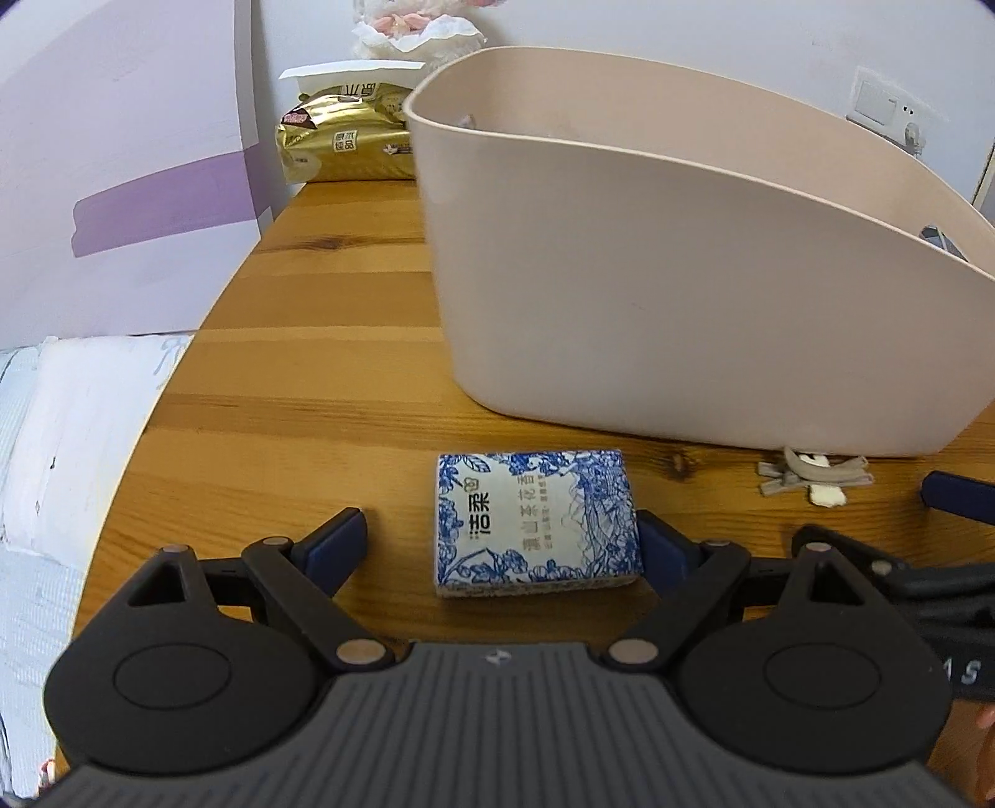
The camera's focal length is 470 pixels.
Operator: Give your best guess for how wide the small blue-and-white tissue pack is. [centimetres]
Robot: 6.0 cm
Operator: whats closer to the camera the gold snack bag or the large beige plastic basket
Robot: The large beige plastic basket
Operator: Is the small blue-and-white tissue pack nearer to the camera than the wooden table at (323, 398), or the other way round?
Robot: The small blue-and-white tissue pack
